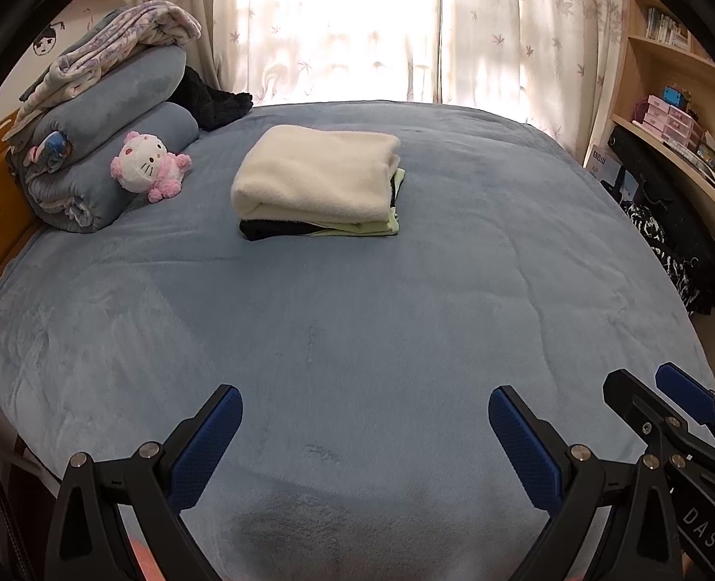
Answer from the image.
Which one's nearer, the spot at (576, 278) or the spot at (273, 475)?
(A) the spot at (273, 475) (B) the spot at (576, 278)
A
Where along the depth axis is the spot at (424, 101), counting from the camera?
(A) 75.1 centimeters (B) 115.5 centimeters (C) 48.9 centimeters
B
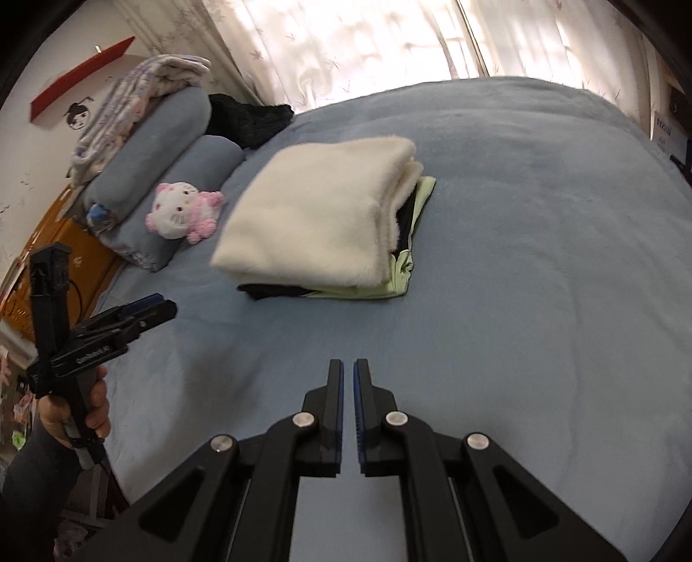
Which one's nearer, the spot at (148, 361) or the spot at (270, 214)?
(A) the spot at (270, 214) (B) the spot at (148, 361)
A
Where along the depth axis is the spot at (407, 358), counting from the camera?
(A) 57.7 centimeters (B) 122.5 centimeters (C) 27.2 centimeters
C
